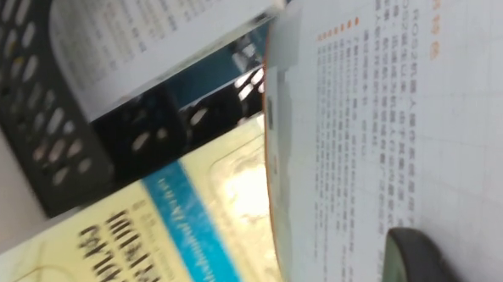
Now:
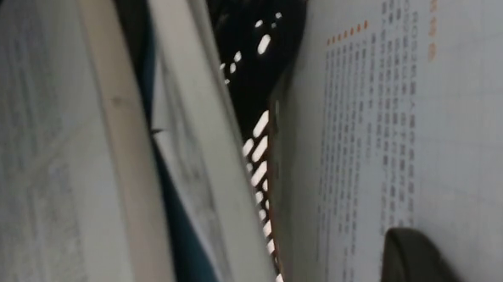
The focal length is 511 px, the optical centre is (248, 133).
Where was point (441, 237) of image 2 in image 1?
moved
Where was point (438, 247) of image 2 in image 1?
on the gripper
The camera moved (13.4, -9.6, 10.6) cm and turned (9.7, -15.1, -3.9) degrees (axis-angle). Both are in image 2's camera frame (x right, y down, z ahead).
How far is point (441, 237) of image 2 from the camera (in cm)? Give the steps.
Same point in image 1: it moved, so can't triangulate
Estimated depth ≈ 9.4 cm
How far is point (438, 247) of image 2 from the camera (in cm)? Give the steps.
Same point in image 1: it moves with the camera, so can't triangulate
Estimated depth ≈ 9.4 cm
